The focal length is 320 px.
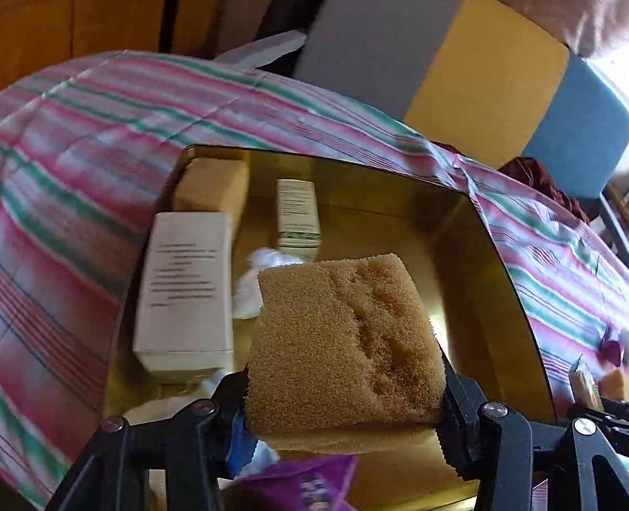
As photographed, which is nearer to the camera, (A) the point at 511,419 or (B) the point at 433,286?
(A) the point at 511,419

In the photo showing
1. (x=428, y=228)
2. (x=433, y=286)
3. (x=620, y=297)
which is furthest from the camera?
(x=620, y=297)

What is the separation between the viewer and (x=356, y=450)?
8.8 cm

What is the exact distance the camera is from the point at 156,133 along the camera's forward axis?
321mm

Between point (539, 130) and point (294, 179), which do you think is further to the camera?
point (539, 130)

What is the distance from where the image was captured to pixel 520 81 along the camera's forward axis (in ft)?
2.255

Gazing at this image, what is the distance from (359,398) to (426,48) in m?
0.954

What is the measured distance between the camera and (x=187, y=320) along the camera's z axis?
0.148 m

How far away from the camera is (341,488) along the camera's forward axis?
121 millimetres

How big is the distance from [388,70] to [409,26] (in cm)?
15.8

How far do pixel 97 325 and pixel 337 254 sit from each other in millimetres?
200

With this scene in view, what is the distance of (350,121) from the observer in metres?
0.429

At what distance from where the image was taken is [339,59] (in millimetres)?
819

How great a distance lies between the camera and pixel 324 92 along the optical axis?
1.453 ft

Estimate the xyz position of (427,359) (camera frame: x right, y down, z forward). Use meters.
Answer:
(0.032, 0.031, 0.086)

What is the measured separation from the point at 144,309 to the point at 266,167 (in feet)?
0.545

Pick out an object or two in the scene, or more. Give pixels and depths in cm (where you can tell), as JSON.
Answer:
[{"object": "tan sponge", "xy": [344, 344], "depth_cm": 9.1}, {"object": "white carton", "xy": [186, 285], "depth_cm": 16.0}, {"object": "small green-and-white carton", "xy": [297, 220], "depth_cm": 24.4}, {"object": "gold-lined box", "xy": [500, 272], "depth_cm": 24.1}, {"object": "purple wrapper", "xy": [306, 495], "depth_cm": 11.5}, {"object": "white wad", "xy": [251, 276]}]

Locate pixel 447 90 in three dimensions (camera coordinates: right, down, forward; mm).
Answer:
(374, -484, 776)
